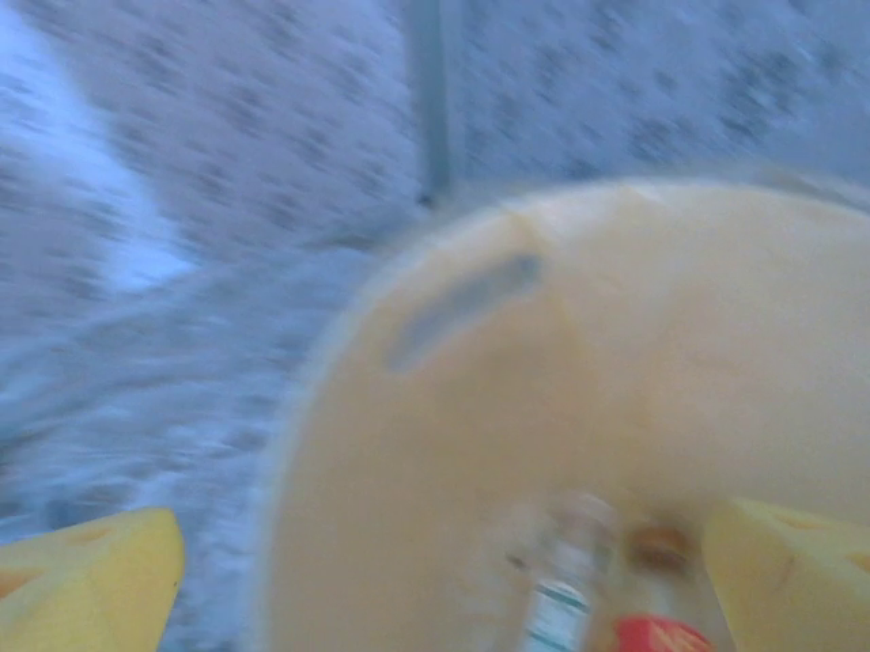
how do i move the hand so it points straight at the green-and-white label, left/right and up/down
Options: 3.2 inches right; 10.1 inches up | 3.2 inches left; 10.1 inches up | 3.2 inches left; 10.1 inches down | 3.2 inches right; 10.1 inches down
3.2 inches right; 10.1 inches down
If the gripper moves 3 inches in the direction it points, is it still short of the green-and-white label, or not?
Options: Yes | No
Yes
